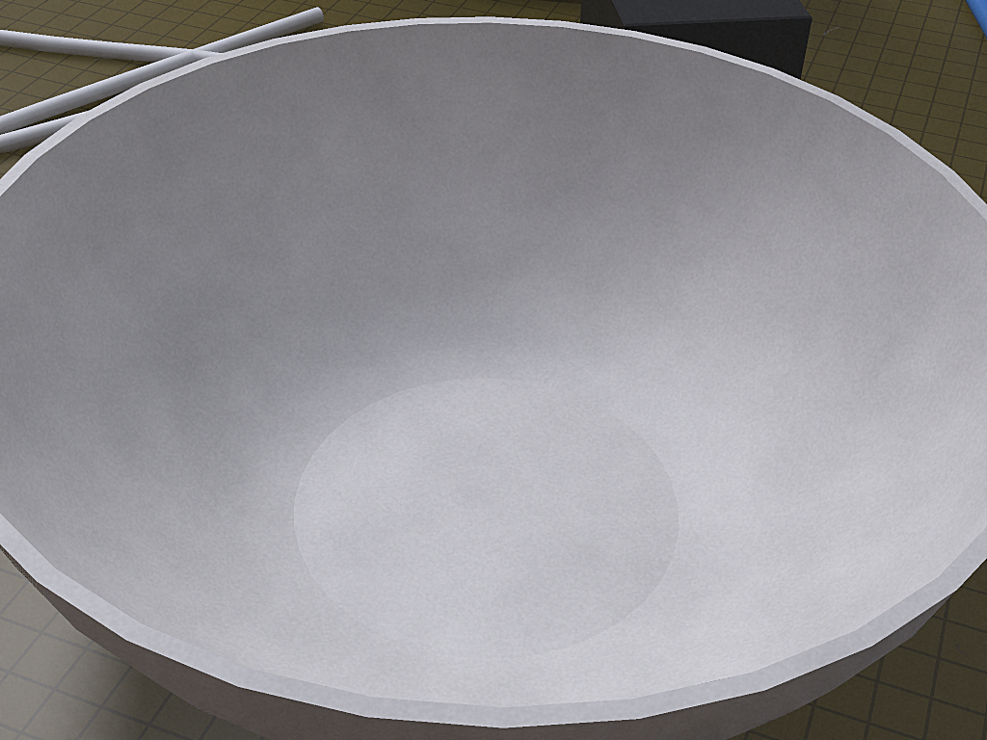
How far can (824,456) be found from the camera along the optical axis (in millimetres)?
270

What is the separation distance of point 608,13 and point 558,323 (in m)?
0.096

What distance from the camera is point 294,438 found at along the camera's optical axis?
289 millimetres

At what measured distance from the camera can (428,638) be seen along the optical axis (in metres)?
0.251

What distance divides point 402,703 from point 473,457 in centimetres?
12.3

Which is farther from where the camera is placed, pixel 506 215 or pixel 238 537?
pixel 506 215

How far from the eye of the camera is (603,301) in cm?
31.4

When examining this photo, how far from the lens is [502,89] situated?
1.034 ft

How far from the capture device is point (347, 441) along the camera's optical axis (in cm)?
29.0

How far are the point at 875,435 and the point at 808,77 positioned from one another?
0.648 feet

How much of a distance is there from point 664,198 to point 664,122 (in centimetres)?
1.7

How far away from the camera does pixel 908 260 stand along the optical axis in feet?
0.890

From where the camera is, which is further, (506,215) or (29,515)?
(506,215)

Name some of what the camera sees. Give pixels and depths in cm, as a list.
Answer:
- bowl [491,383]: 30.6 cm

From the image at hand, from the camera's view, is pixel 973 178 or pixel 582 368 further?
pixel 973 178

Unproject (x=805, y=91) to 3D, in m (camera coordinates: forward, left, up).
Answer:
(0.289, -0.067, 0.060)

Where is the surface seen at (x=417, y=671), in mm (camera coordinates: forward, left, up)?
(243, 14, -54)

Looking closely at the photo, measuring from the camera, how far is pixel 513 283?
1.044 feet
